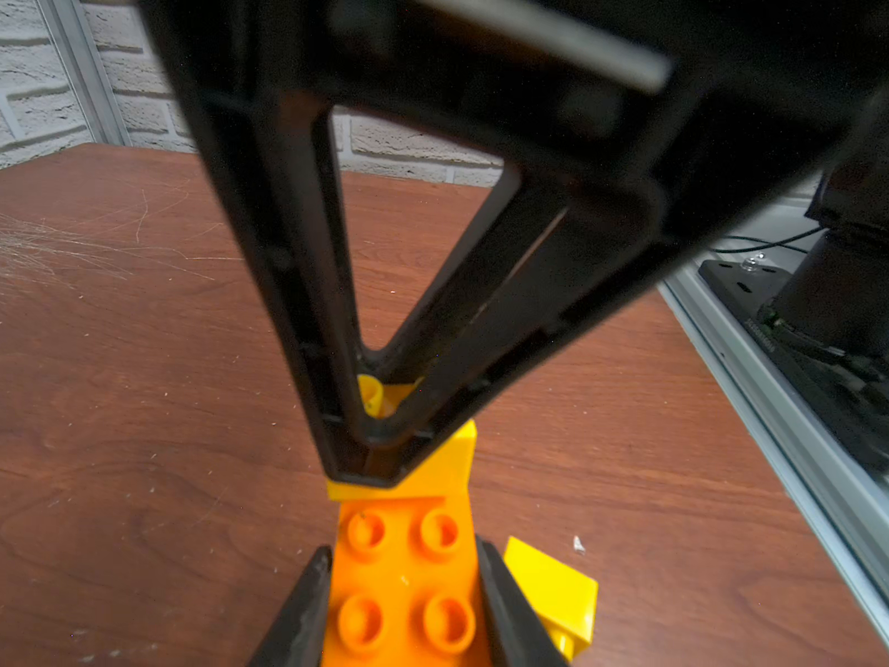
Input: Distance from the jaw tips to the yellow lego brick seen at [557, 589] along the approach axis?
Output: 1.1 cm
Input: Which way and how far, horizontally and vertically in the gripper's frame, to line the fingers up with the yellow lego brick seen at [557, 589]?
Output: 4.8 cm to the right, then 3.2 cm down
